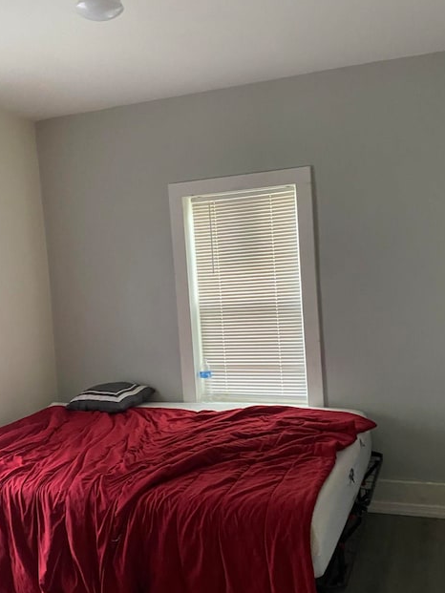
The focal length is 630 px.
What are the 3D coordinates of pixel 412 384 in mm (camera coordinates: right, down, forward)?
(1021, 474, 3398)

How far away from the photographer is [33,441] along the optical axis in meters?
3.24

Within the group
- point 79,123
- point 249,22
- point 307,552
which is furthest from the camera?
point 79,123

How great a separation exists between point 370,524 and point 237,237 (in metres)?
1.76

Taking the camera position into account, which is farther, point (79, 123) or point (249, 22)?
point (79, 123)

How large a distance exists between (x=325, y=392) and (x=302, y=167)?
127 centimetres

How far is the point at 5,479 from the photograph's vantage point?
2725 mm

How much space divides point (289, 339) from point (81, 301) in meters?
1.41

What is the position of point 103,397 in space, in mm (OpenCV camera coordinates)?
(-718, 611, 3756)

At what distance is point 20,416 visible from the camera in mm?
3858

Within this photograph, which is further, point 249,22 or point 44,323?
point 44,323

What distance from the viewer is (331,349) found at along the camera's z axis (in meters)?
3.54

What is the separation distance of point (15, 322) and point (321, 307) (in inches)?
73.4

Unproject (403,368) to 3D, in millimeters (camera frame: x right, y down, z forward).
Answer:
(977, 388, 3408)

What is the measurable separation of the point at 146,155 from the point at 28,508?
2202 mm

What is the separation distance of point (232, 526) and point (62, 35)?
2.12 metres

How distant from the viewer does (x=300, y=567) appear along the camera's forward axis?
6.97 feet

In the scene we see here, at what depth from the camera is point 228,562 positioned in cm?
224

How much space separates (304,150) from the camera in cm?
352

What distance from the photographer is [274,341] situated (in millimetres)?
3708

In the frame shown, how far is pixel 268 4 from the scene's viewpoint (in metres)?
2.50

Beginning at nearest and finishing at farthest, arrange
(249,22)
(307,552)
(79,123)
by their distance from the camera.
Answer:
(307,552)
(249,22)
(79,123)

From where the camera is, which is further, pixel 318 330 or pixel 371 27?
pixel 318 330
